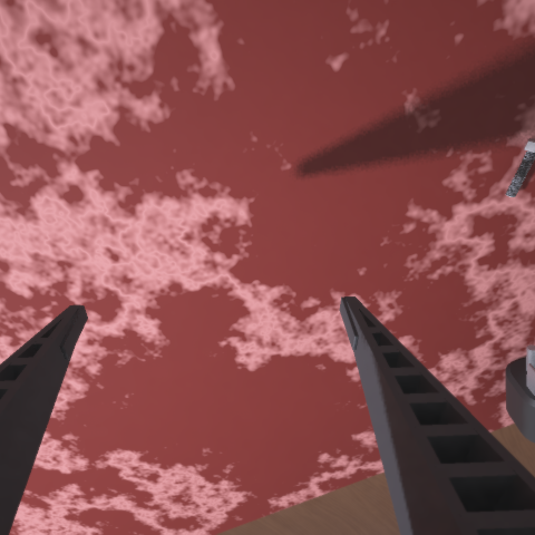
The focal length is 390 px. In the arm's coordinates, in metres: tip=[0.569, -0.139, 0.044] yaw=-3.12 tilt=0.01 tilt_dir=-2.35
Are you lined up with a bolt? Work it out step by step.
Bolt: pixel (525, 164)
Spot straight below the gripper: (219, 220)
Error right in the picture ≈ 0.118 m
Error up in the picture ≈ 0.021 m
Picture right, in the arm's axes = (cos(yaw), sin(yaw)) = (cos(-3.12), sin(-3.12)) = (-1.000, -0.022)
Picture up, in the arm's axes = (-sin(yaw), cos(yaw)) = (0.022, -1.000)
Move = error right × picture right + error up × picture up = 0.118 × (-1.000, -0.022) + 0.021 × (0.022, -1.000) = (-0.118, -0.024) m
New position = tip + move = (0.569, -0.139) + (-0.118, -0.024) = (0.451, -0.163) m
Distance to move = √((-0.118)² + (-0.024)²) = 0.120 m
Lined up (within 0.02 m)? 0.120 ≥ 0.02, so no
